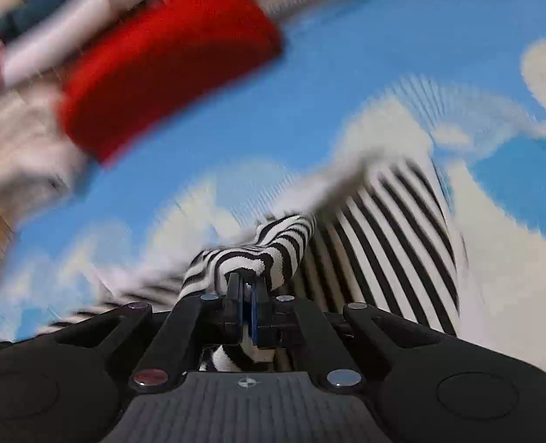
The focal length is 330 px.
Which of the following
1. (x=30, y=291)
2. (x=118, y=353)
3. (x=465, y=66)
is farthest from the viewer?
(x=30, y=291)

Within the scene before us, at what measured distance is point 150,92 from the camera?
0.67 meters

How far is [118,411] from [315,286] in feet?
0.85

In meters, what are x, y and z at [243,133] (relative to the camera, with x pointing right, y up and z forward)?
(-0.050, 0.151, 0.545)

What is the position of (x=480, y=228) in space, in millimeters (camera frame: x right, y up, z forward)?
(188, -8, 251)

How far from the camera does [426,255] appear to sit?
26.4 centimetres

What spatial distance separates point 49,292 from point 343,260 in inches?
23.90

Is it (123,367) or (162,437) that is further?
(123,367)

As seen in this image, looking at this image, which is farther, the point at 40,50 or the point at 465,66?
the point at 40,50

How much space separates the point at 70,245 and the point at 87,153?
0.893 ft

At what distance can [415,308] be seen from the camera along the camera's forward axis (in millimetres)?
242

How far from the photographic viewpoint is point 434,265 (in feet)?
0.84

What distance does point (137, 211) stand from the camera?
57.8 centimetres

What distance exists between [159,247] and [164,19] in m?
0.50

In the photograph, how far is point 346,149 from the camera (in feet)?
1.30

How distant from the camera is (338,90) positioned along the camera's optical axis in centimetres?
48.0

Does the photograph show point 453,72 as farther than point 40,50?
No

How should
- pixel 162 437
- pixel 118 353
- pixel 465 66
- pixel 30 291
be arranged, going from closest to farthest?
pixel 162 437, pixel 118 353, pixel 465 66, pixel 30 291

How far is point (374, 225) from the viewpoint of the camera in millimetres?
304

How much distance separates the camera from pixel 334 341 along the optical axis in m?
0.07

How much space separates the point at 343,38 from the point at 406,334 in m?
0.64

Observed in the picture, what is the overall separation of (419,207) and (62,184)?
85.8 centimetres

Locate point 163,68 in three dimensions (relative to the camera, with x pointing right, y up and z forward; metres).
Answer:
(-0.238, 0.338, 0.636)
